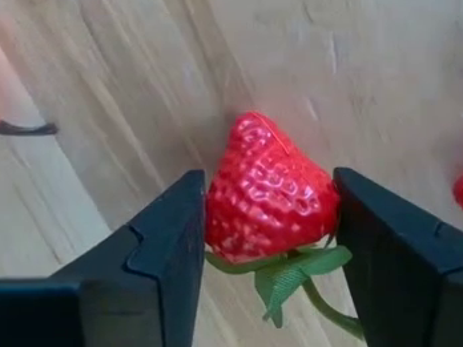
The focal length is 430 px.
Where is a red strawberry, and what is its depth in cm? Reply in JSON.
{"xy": [273, 198], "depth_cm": 9.1}
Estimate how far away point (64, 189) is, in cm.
12.1
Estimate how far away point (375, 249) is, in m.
0.08
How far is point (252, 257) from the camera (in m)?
0.09
